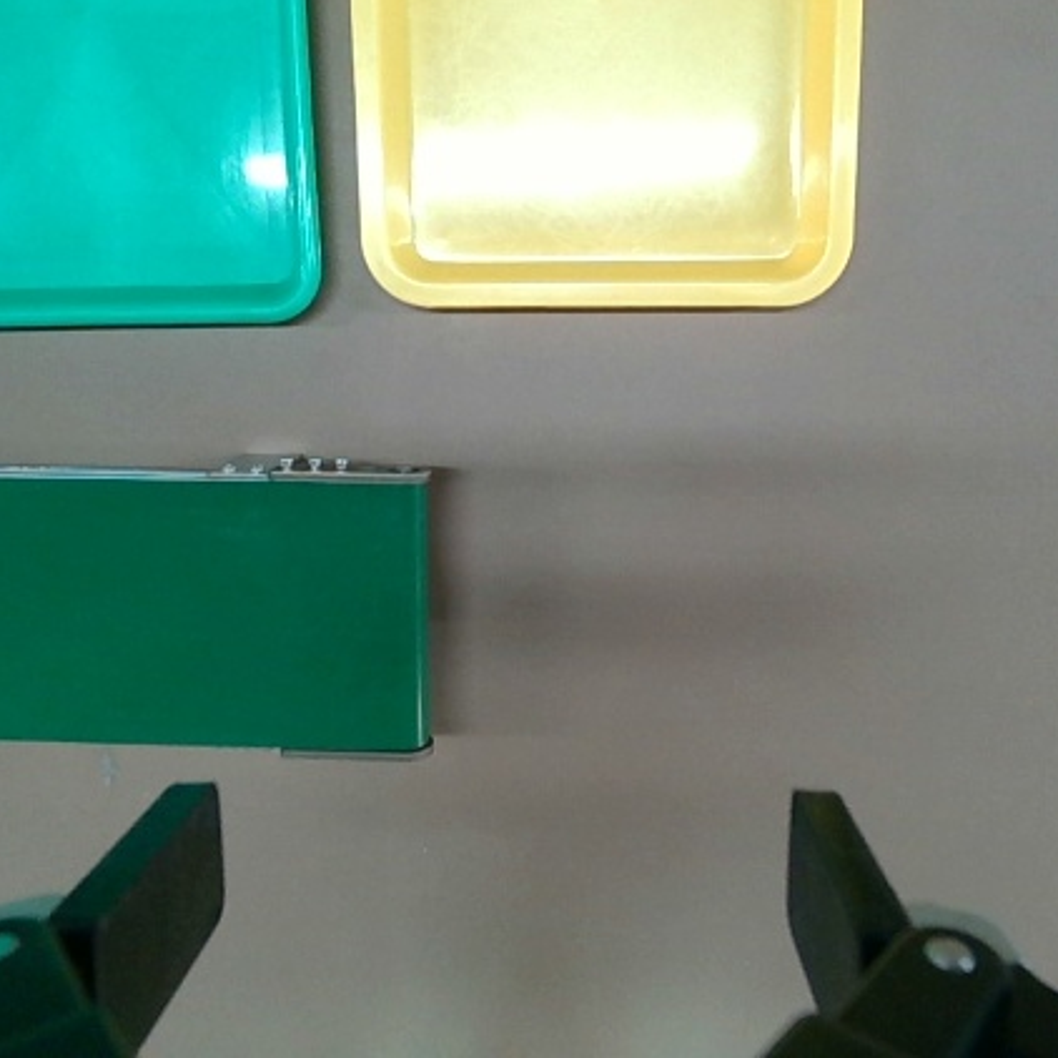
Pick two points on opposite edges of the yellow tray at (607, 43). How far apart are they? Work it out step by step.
Actual size ≈ 26.2 cm
Edge pixels: (357, 81), (858, 81)
Size in pixels = 858 - 357 = 501 px
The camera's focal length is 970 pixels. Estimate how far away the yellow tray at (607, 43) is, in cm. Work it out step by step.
Depth = focal length × actual size / size in pixels = 970 × 26.2 / 501 = 50.7 cm
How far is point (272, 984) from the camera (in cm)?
63.1
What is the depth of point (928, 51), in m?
0.52
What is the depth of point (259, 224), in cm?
54.5
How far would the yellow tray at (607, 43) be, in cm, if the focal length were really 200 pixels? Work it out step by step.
Depth = focal length × actual size / size in pixels = 200 × 26.2 / 501 = 10.5 cm
